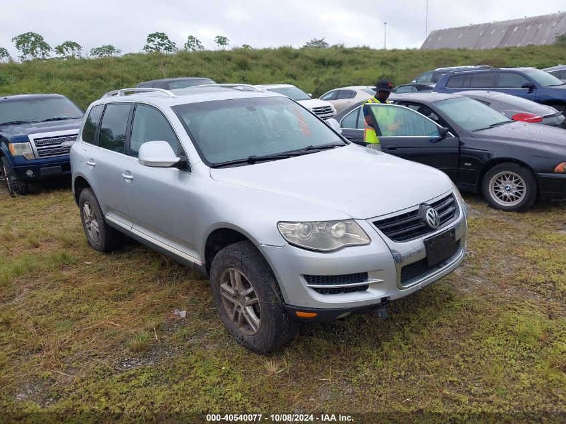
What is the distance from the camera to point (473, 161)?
600 cm

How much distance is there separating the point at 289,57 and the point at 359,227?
97.7ft

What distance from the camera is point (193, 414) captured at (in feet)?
8.91

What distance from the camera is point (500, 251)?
4.65 metres

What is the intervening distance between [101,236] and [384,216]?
11.2 ft

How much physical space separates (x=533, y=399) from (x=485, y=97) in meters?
7.22

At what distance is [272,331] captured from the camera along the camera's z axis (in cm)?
293

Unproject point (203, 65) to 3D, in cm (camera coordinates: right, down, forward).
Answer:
(-463, -855, 2714)

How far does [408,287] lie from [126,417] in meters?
1.87

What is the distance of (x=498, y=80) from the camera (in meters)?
11.5

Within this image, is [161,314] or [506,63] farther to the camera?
[506,63]

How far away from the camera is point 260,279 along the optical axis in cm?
288

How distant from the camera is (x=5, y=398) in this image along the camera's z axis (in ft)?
9.68

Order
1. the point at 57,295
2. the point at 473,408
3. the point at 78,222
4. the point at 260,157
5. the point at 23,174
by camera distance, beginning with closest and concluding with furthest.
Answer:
the point at 473,408
the point at 260,157
the point at 57,295
the point at 78,222
the point at 23,174

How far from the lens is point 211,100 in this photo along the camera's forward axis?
13.1 ft

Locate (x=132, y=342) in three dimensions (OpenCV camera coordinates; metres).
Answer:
(-1.10, 0.96, 3.39)

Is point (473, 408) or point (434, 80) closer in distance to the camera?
point (473, 408)

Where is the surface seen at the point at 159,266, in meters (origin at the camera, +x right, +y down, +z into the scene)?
(-1.28, 0.56, 4.80)

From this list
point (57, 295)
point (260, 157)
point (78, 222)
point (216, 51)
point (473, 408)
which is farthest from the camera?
point (216, 51)

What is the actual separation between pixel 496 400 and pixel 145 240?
3007 millimetres

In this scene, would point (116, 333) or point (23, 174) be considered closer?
point (116, 333)

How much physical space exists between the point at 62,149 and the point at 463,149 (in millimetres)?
6685

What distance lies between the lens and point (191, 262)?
362 cm
